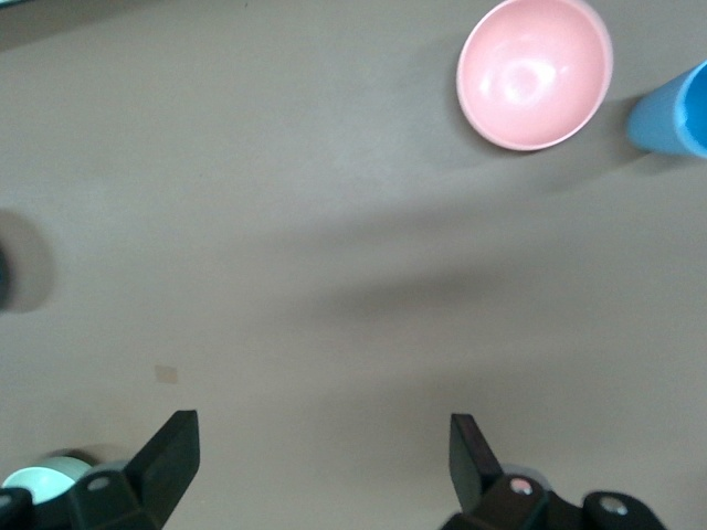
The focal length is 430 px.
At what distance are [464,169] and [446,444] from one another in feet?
1.109

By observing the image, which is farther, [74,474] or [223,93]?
[74,474]

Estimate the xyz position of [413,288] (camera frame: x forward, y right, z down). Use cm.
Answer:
(49.9, 6.7, 2.6)

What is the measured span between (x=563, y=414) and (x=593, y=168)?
0.290 meters

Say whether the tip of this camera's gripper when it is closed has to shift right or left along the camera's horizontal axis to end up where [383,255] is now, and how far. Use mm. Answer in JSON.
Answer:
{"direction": "right", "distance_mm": 43}

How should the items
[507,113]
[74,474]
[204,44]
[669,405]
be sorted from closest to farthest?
[507,113] < [204,44] < [669,405] < [74,474]

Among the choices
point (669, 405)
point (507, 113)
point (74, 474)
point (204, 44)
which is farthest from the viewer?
point (74, 474)

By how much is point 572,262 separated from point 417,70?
0.888 ft

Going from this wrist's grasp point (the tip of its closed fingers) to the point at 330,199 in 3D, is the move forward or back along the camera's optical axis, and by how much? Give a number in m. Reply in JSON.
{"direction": "forward", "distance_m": 0.324}

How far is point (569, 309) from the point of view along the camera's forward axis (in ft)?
1.594

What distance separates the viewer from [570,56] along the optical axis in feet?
1.336

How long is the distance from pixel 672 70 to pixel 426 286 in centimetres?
33.1

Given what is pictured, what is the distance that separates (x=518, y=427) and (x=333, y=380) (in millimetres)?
236

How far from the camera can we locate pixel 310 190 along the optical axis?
0.488m

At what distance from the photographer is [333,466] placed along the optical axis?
1.839 ft

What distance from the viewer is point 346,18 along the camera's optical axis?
446mm

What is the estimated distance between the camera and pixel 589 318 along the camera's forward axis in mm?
486

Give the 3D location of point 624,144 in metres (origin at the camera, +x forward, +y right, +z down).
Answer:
(0.444, 0.282, -0.129)

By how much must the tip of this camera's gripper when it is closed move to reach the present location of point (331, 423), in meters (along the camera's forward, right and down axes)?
(0.383, -0.020, 0.141)

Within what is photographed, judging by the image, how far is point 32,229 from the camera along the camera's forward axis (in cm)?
53.3

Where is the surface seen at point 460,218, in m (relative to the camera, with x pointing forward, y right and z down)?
(0.477, 0.116, -0.054)

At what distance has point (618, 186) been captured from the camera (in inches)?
17.86

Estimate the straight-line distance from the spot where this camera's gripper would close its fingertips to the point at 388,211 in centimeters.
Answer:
34.6

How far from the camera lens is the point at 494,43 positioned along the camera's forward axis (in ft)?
1.362

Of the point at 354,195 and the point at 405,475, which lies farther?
the point at 405,475

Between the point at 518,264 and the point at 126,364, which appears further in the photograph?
the point at 126,364

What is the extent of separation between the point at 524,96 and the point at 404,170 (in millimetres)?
141
